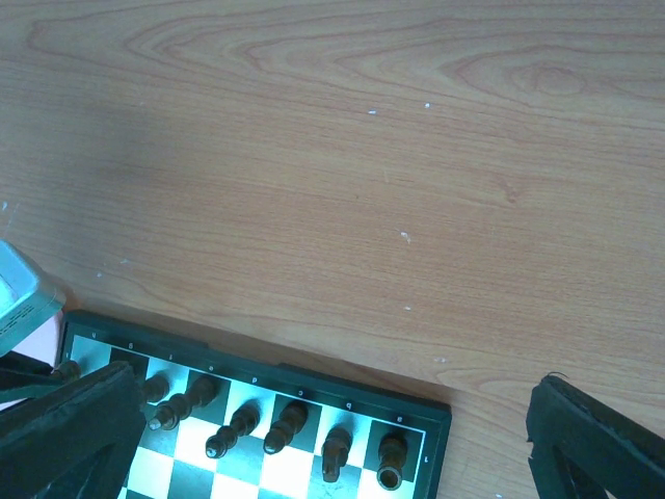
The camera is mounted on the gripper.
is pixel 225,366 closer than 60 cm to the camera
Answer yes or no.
yes
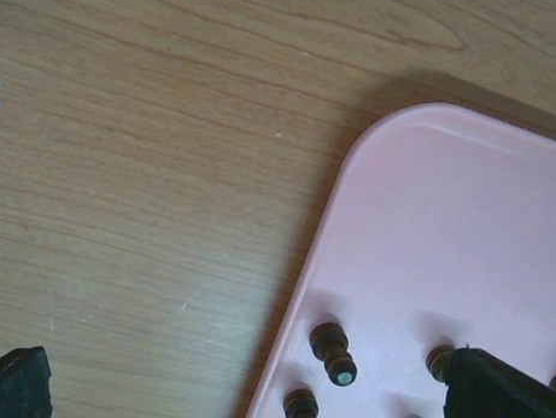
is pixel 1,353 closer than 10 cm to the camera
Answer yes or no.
no
